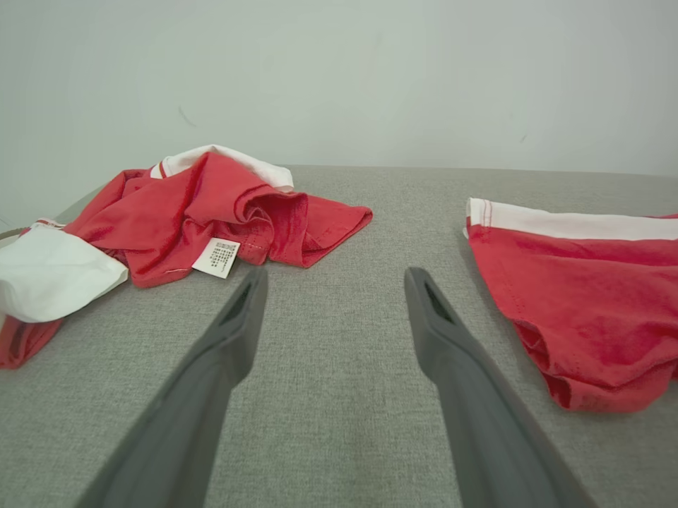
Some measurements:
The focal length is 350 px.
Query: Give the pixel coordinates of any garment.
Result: column 621, row 296
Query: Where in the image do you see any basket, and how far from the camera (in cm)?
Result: I'd need a view that shows the basket, and this one doesn't.
